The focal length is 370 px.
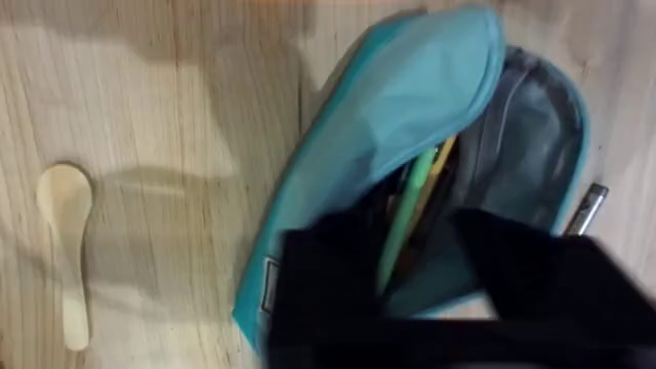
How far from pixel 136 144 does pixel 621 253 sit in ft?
1.32

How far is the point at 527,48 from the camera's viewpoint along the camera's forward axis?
252 mm

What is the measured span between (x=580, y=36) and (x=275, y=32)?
214 mm

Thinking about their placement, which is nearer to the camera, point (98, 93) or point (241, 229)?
point (98, 93)

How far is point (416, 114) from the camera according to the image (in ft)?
0.56

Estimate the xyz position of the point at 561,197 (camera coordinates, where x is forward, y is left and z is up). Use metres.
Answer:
(0.196, -0.124, -0.005)

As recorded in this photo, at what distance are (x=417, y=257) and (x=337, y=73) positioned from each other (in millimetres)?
123

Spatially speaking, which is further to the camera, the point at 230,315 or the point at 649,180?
the point at 649,180

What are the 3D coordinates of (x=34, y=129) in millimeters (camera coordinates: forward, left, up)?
(188, 146, 29)

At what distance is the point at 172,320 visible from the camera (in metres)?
0.24

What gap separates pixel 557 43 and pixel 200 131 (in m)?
0.24

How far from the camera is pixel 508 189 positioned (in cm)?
21.2

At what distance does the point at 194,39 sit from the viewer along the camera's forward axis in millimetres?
196

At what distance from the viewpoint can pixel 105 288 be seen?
8.65 inches

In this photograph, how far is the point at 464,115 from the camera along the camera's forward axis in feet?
0.54

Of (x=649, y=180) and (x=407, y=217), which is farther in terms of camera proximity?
(x=649, y=180)

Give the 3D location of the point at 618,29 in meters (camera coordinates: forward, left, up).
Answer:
(0.268, -0.211, 0.114)

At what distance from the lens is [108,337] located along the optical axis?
0.749 feet

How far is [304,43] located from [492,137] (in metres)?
0.12

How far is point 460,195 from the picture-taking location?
227 millimetres

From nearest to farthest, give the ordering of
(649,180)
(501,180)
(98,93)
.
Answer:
(98,93) < (501,180) < (649,180)

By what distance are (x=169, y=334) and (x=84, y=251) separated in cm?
7.4

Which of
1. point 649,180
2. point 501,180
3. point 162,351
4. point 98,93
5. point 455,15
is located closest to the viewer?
point 455,15
